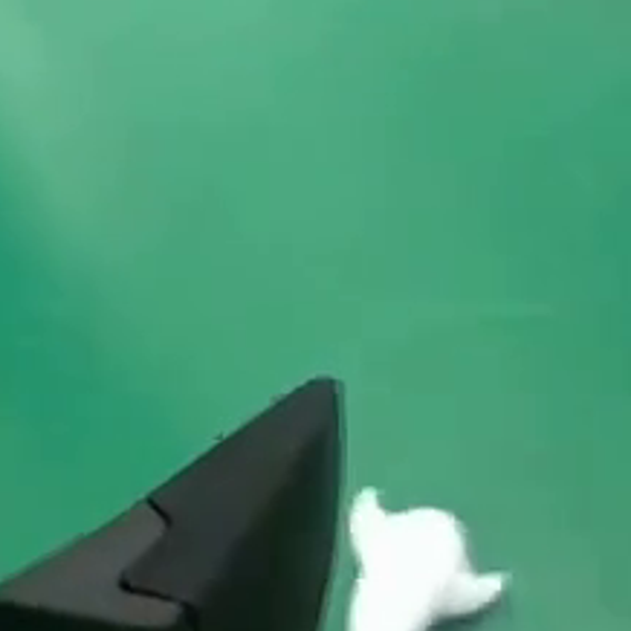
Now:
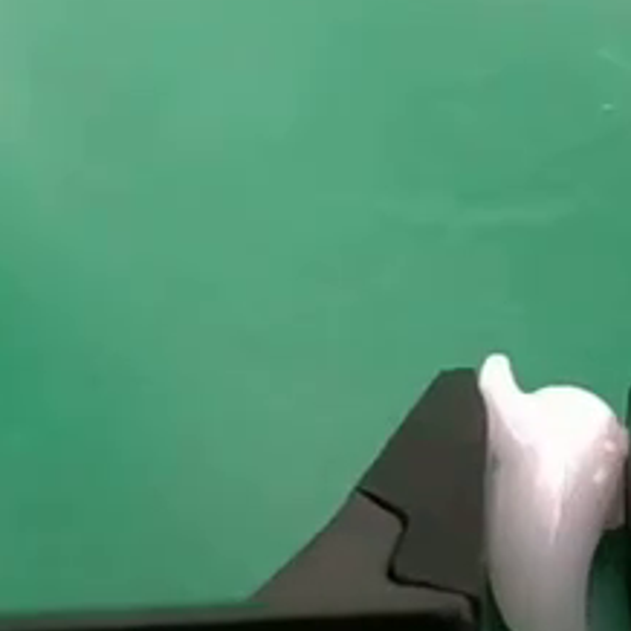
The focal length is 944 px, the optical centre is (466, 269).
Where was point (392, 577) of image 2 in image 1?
on the gripper
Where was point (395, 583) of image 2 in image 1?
on the gripper
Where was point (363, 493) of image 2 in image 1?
on the gripper
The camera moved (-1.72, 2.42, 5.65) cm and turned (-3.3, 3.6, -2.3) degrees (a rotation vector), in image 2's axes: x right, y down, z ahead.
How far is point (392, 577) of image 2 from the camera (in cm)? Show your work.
In image 1: it moves with the camera, so can't triangulate
Depth by eye ≈ 6.4 cm
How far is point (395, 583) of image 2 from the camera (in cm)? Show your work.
In image 1: it moves with the camera, so can't triangulate
Depth by eye ≈ 6.3 cm
